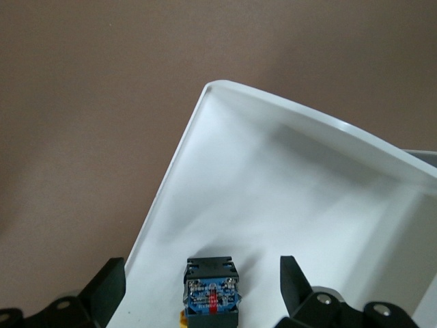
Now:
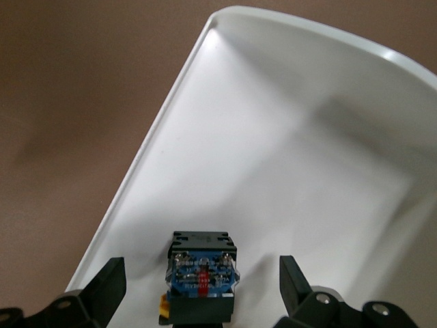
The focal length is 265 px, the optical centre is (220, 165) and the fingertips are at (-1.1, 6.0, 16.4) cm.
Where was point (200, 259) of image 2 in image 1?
[209, 285]
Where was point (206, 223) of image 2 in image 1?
[213, 251]
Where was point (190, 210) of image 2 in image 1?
[199, 241]
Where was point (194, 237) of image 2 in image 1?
[204, 264]
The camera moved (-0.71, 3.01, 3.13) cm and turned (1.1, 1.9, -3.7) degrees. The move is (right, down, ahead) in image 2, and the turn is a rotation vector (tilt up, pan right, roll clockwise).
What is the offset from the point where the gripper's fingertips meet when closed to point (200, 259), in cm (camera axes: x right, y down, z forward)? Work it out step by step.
Same point in image 1: (209, 285)
Lens distortion: small
With the camera's turn undone = (209, 285) rotated by (-1.1, -1.9, 3.7) degrees = (192, 290)
Shift in y = 290 - 259 = 31 px
Pixels from centre = 290 - 165 = 125 px
Depth = (focal length * move down - pixels from centre * move ahead) / shift = (265 * 3.01 - 125 * 3.13) / 31 = (797.65 - 391.25) / 31 = 406.4 / 31 = 13.1 cm
Right of the camera = (x - centre x) * depth / focal length = (200 - 220) * 13.1 / 265 = -1.0 cm
Down from the camera = (y - centre y) * depth / focal length = (259 - 165) * 13.1 / 265 = 4.6 cm
From the fingertips = (right, down, depth) - fingertips = (-1.0, 4.6, 13.1) - (-1.1, 6.0, 16.4) = (0.1, -1.4, -3.3) cm
Would the fingertips close on that exact spot? maybe
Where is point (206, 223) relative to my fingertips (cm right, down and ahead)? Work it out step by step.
Same point in image 1: (213, 251)
Lens distortion: small
With the camera's turn undone = (213, 251) rotated by (-1.1, -1.9, 3.7) degrees = (198, 256)
Shift in y = 256 - 223 = 33 px
Pixels from centre = 256 - 165 = 91 px
Depth = (focal length * move down - pixels from centre * move ahead) / shift = (265 * 3.01 - 91 * 3.13) / 33 = (797.65 - 284.83) / 33 = 512.82 / 33 = 15.5 cm
Right of the camera = (x - centre x) * depth / focal length = (206 - 220) * 15.5 / 265 = -0.8 cm
Down from the camera = (y - centre y) * depth / focal length = (223 - 165) * 15.5 / 265 = 3.4 cm
From the fingertips = (right, down, depth) - fingertips = (-0.8, 3.4, 15.5) - (-1.1, 6.0, 16.4) = (0.3, -2.6, -0.9) cm
Would the fingertips close on that exact spot? no
